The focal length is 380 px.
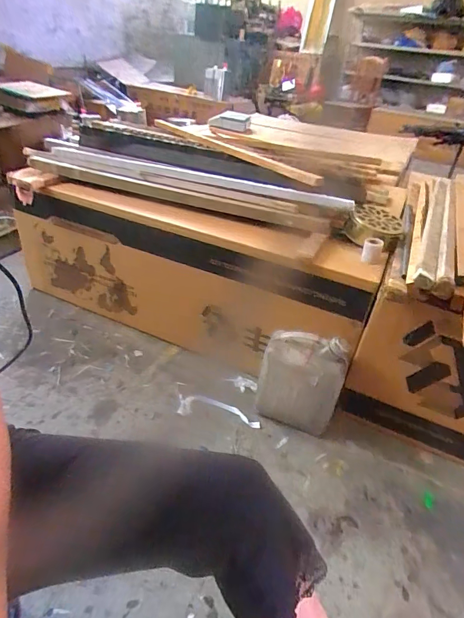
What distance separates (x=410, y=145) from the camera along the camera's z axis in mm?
2288

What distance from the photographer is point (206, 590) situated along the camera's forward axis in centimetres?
69.6

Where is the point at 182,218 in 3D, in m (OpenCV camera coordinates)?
(-0.134, -0.243, 1.019)

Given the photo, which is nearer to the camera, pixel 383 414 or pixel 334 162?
pixel 383 414

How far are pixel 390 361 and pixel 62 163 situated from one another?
1.091 meters

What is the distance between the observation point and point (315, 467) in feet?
3.062

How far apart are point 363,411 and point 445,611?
0.426 m

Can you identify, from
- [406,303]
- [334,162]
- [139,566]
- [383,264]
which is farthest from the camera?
[334,162]

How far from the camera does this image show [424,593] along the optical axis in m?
0.739

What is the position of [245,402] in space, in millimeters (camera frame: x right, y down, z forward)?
(38, 264, 1069)

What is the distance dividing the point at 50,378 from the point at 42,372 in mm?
34

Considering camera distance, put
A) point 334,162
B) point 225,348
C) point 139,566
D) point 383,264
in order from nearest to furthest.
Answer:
point 139,566 → point 383,264 → point 225,348 → point 334,162

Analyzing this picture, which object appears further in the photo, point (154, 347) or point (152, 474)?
point (154, 347)

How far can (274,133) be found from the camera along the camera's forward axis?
225.3cm

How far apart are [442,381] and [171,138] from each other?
1.173m

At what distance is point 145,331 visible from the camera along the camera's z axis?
1.264m

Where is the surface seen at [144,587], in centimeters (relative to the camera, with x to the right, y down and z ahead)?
(-16.2, 51.4, 69.6)

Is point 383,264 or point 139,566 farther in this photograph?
point 383,264

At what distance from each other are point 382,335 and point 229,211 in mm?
516

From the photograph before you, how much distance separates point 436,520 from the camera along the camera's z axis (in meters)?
0.852

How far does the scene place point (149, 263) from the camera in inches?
43.44

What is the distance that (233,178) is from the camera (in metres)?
1.069

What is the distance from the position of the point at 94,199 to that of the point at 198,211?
30.4cm
